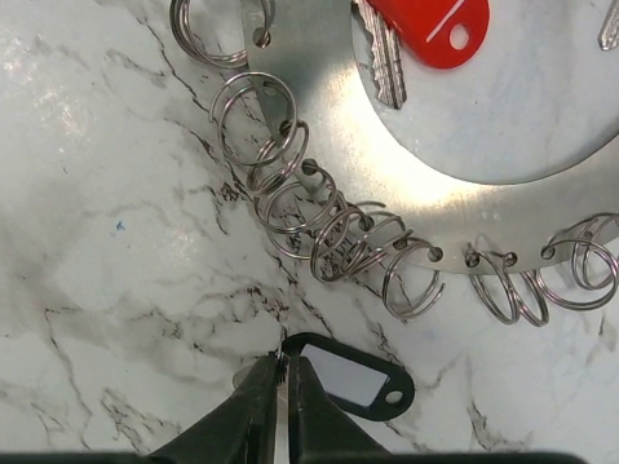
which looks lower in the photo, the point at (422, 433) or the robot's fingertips In the photo, the point at (422, 433) appears lower than the robot's fingertips.
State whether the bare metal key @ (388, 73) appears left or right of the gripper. It's right for the bare metal key @ (388, 73).
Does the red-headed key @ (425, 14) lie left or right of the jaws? Right.
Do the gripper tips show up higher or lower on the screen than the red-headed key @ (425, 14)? In the image, the gripper tips appear lower than the red-headed key @ (425, 14).
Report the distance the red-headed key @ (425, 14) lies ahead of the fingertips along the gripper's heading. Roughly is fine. Approximately 53 millimeters.
